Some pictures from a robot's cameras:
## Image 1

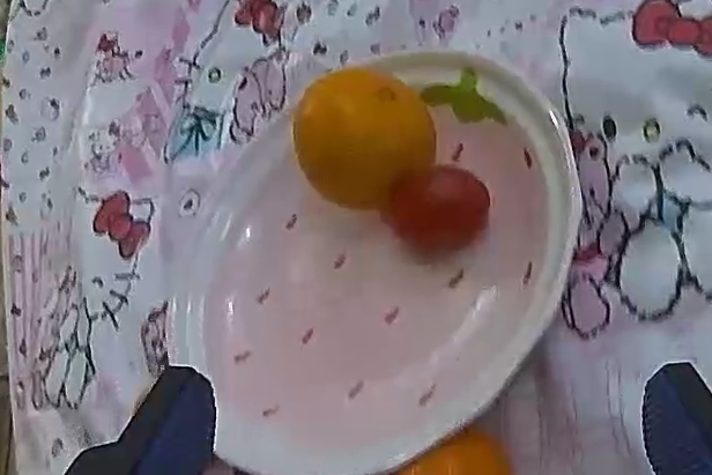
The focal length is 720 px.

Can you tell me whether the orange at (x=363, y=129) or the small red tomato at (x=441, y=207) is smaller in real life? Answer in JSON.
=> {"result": "small red tomato"}
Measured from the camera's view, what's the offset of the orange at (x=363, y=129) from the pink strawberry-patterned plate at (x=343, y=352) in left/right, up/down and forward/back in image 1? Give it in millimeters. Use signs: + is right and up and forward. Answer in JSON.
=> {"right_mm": 9, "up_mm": 93, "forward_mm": -5}
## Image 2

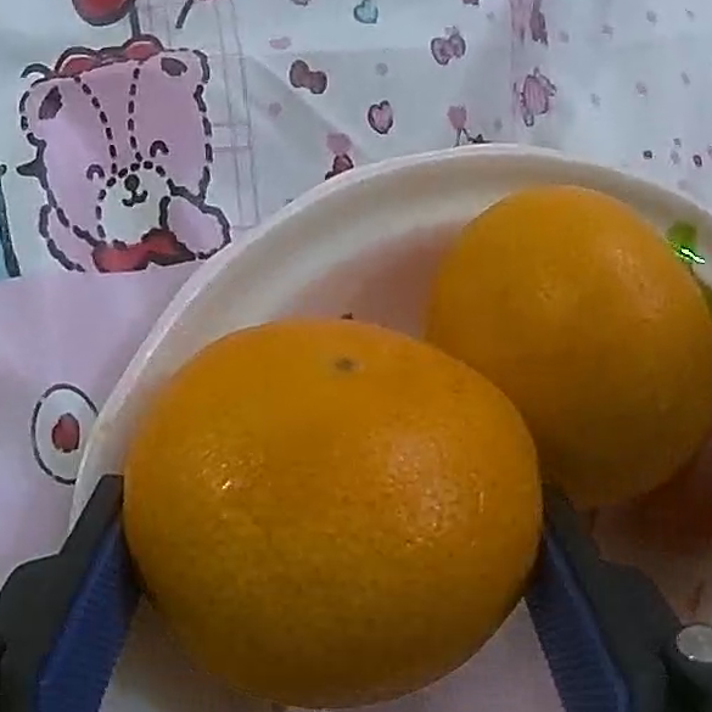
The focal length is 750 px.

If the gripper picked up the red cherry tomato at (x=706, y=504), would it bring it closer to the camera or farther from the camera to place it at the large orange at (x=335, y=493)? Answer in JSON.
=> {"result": "closer"}
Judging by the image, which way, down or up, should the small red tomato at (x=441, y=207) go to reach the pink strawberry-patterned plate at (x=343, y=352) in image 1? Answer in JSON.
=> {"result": "down"}
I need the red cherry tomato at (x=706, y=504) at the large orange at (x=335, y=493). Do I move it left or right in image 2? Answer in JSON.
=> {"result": "left"}
